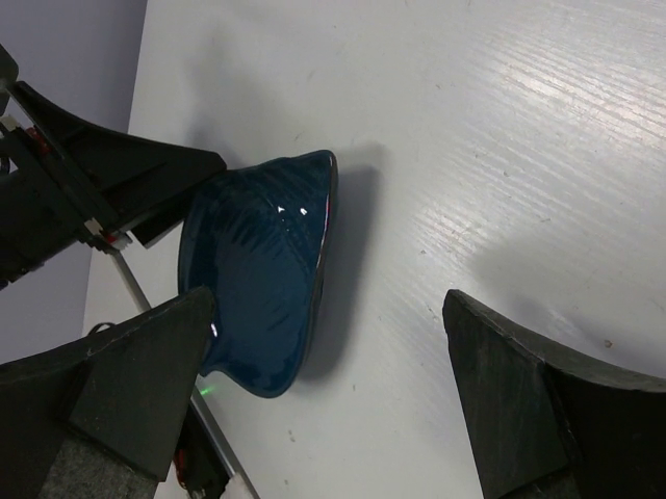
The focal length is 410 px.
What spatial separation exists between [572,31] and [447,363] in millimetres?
149

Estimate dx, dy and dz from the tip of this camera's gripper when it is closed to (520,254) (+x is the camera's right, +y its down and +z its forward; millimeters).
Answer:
(80, -16, 20)

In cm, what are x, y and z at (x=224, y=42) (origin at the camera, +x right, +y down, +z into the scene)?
(-9.1, -16.0, 31.6)

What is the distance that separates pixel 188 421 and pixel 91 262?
1.115ft

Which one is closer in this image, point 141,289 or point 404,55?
point 404,55

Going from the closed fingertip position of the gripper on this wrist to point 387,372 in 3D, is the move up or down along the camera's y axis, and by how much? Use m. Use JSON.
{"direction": "down", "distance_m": 0.051}

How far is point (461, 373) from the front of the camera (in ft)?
0.41

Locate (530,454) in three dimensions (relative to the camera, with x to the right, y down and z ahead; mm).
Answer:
(38, 41, 80)

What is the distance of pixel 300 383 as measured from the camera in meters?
0.28

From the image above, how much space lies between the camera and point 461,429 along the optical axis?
196 mm

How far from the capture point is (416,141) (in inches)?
7.91

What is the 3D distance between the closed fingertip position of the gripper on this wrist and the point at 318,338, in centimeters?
12.2

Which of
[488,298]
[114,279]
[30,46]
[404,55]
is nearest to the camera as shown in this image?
[488,298]

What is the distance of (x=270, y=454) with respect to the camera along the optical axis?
31.7 cm

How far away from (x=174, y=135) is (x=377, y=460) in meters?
0.33

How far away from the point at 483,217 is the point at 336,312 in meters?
0.11

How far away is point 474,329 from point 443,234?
0.09 metres

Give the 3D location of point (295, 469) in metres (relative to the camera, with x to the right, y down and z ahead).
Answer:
(-0.034, 0.161, 0.294)

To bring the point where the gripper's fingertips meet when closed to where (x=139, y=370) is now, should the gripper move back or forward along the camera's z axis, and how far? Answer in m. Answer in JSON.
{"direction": "back", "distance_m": 0.051}

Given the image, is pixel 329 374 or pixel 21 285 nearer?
pixel 329 374

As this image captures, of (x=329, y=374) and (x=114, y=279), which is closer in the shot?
(x=329, y=374)

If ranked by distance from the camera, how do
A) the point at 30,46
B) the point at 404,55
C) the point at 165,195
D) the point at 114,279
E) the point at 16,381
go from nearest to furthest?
1. the point at 16,381
2. the point at 404,55
3. the point at 165,195
4. the point at 30,46
5. the point at 114,279

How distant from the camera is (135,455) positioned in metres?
0.10

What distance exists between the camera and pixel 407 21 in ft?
0.65

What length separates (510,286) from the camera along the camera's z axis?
0.17 metres

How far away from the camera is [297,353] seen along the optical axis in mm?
229

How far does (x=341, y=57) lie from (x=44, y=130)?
173 mm
